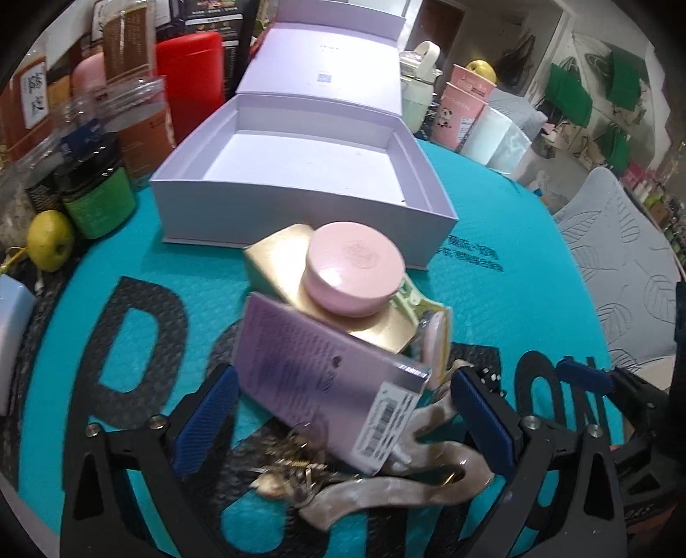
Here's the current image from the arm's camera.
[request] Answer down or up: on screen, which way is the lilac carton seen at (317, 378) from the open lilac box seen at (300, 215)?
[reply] down
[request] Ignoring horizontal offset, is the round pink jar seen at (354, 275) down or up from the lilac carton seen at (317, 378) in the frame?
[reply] up
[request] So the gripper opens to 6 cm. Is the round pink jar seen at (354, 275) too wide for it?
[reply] no
